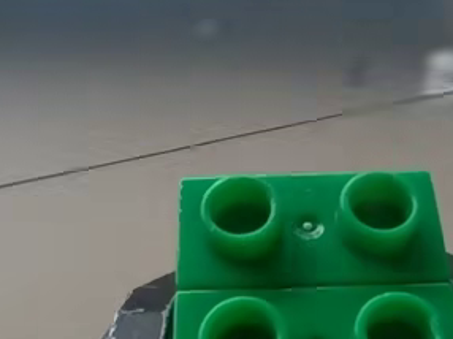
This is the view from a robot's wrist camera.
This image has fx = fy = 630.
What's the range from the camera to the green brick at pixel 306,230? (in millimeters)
About 79 mm.
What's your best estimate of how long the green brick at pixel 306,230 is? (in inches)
1.3 in or so.
